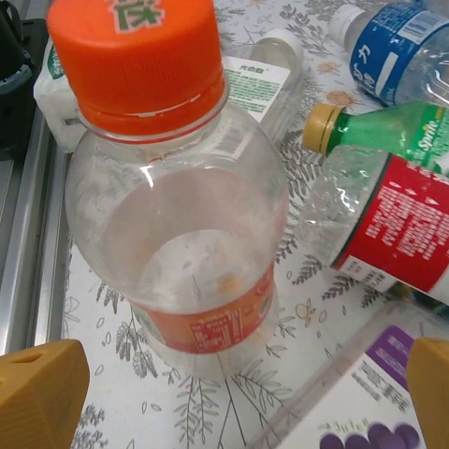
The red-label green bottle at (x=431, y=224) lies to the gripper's right.
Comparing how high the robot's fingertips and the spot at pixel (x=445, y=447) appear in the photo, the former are higher.
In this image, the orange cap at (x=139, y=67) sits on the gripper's left.
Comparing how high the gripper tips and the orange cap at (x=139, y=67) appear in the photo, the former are lower.
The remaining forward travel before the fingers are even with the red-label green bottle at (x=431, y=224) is 6.2 cm.
